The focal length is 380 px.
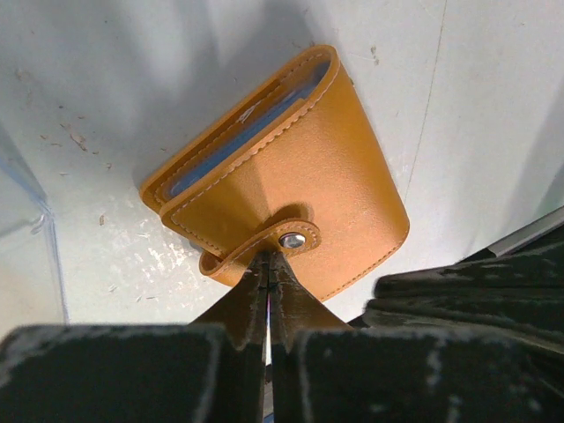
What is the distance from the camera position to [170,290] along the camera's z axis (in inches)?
6.21

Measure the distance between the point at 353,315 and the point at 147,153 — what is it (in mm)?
191

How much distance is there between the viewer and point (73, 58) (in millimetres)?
90

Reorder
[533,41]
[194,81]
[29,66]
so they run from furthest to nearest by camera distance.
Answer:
1. [533,41]
2. [194,81]
3. [29,66]

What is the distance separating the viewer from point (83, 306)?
0.461 ft

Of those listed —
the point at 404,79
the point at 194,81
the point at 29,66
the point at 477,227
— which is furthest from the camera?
the point at 477,227

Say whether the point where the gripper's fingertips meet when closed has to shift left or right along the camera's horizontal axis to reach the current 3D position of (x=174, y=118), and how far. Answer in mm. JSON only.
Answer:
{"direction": "left", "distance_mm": 27}

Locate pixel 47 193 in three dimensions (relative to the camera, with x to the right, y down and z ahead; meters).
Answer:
(-0.068, -0.005, 0.108)

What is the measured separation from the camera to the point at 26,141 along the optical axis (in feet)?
0.32

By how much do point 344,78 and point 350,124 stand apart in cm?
1.6

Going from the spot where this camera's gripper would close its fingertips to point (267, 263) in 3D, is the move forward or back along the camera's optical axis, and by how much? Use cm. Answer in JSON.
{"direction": "back", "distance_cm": 2.0}

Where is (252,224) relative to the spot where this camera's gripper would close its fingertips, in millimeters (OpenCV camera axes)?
(-5, -15, -16)

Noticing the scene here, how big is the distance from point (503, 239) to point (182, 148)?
10.93 inches

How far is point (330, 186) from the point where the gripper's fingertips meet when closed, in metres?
0.04

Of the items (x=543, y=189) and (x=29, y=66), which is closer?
(x=29, y=66)

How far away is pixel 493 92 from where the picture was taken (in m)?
0.18

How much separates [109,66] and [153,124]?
0.02 meters

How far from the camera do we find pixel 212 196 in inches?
4.67

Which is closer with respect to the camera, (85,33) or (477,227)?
(85,33)

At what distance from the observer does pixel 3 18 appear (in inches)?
3.13

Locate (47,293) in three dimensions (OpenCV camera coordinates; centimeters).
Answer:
(-8.2, 2.8, 12.9)

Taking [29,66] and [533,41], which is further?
[533,41]

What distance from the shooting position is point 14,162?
9.8 centimetres

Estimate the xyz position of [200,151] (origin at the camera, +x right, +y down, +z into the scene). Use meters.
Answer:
(-0.026, -0.019, 0.120)

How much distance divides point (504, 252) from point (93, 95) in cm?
31.6

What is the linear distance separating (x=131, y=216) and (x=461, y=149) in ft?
0.53

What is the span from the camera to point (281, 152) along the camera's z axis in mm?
118
